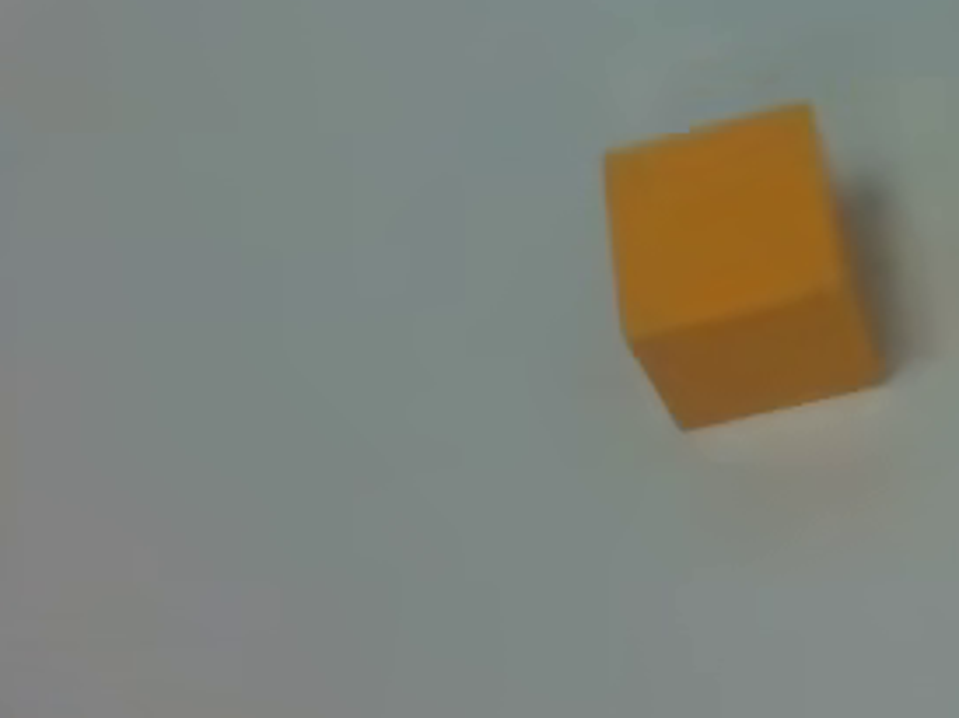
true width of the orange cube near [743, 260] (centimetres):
3.7
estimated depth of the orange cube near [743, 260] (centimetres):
32.3
